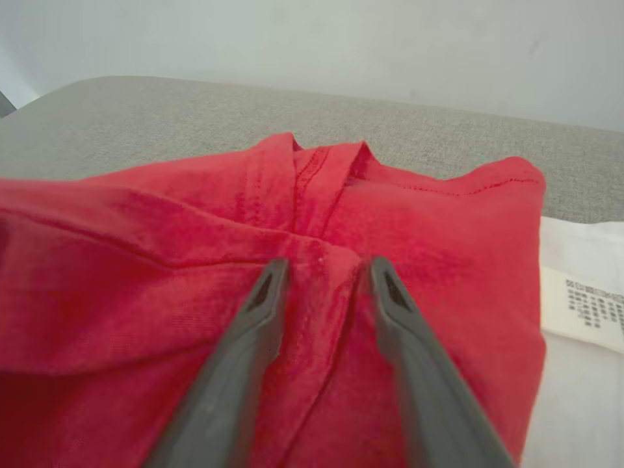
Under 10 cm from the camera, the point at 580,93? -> no
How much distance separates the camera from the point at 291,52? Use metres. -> 0.431 m
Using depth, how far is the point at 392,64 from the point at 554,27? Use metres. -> 0.160 m
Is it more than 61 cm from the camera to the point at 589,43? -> no
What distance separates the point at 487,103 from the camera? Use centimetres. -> 34.7 cm
